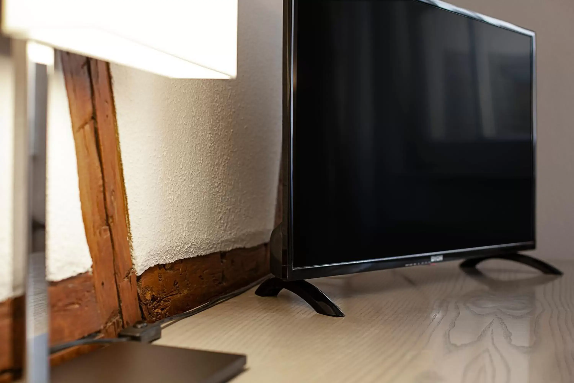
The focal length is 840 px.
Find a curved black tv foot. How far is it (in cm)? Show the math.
Position in the image: (514, 258)
Edge pixels: (462, 262), (561, 272)
Span in pixels = sqrt((561 - 462)**2 + (272 - 262)**2) = 100 px
Physical span ~ 20.8 cm
Depth = focal length * physical span / span in pixels = 840 * 20.8 / 100 = 174.7 cm
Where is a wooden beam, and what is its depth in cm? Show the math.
Position in the image: (101, 190)
Edge pixels: (83, 57), (115, 335)
Span in pixels = sqrt((115 - 83)**2 + (335 - 57)**2) = 280 px
Physical span ~ 35.9 cm
Depth = focal length * physical span / span in pixels = 840 * 35.9 / 280 = 107.7 cm
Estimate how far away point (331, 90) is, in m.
1.341
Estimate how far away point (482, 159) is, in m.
1.626
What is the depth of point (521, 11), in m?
2.024
